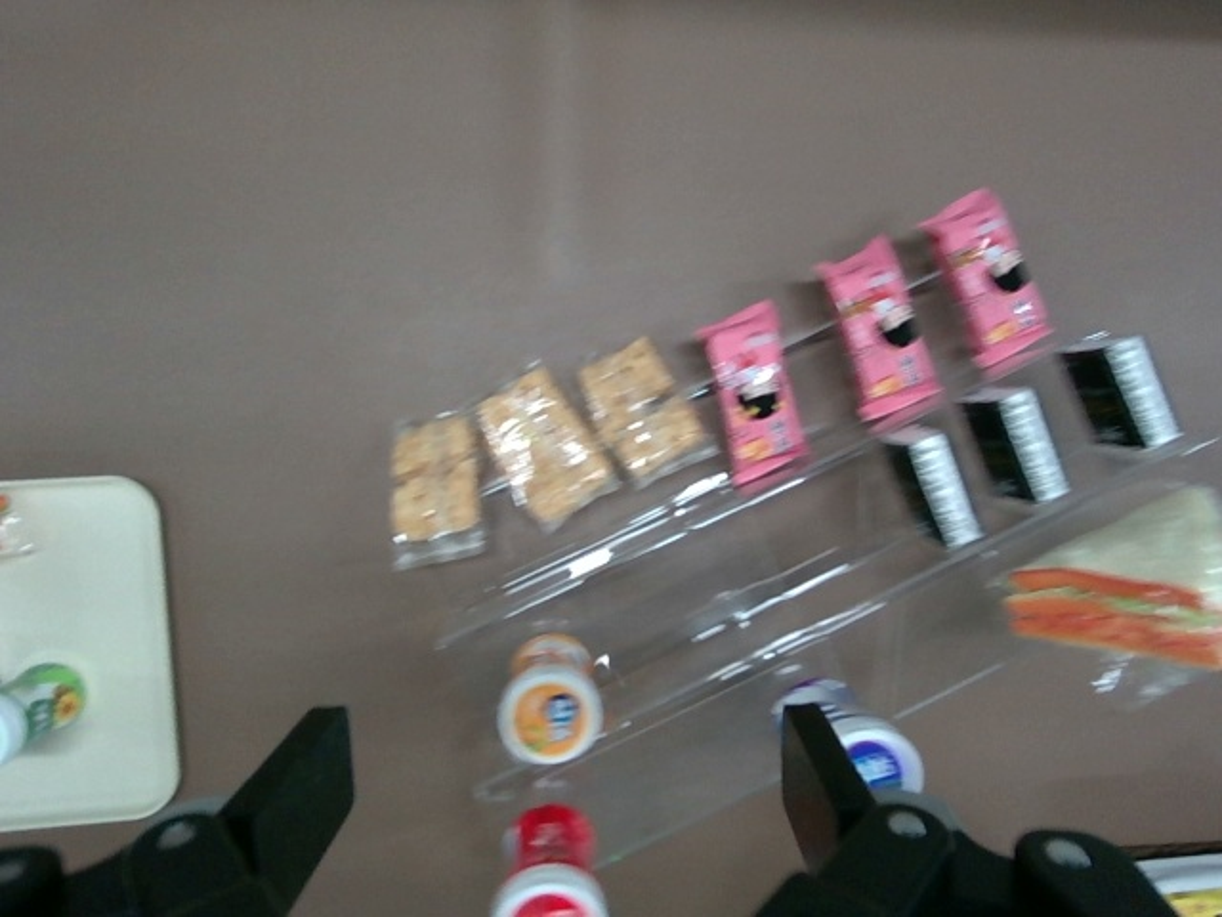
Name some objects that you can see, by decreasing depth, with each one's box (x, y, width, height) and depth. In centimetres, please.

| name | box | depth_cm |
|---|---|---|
| clear plastic display stand | [439, 352, 762, 510] | 60.0 |
| white tray | [0, 478, 179, 353] | 56.4 |
| cracker packet | [579, 336, 137, 151] | 55.1 |
| cracker packet | [477, 365, 142, 166] | 54.7 |
| pink snack packet | [920, 189, 132, 180] | 53.8 |
| pink snack packet | [815, 237, 126, 185] | 53.6 |
| pink snack packet | [697, 300, 111, 187] | 53.2 |
| cracker packet | [390, 413, 97, 156] | 52.7 |
| red and white bottle | [491, 804, 116, 113] | 40.0 |
| wrapped sandwich | [1006, 487, 216, 182] | 38.0 |

